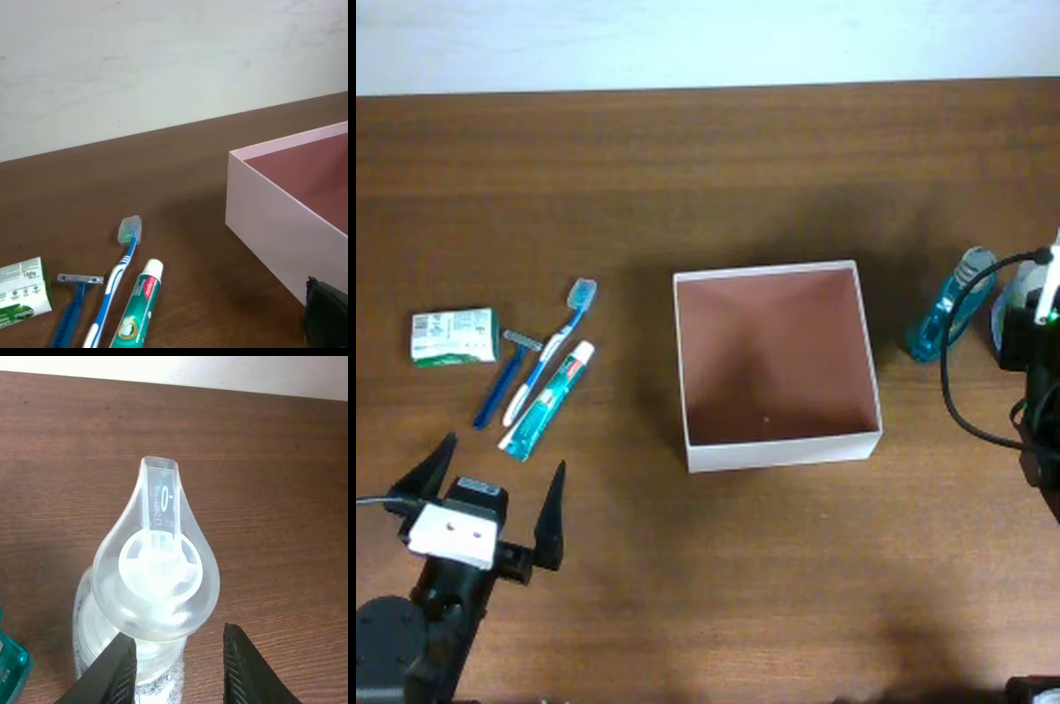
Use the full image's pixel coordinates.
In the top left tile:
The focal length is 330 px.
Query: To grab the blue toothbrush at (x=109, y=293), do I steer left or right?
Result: left
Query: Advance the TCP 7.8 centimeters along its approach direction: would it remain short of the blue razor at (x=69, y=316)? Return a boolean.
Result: True
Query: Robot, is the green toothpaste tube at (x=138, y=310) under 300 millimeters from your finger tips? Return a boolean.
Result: True
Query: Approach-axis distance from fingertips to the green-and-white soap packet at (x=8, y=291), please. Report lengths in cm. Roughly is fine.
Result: 15
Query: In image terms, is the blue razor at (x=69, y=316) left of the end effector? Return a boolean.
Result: True
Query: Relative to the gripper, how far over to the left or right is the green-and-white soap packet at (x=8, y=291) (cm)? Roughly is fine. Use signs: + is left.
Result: +12
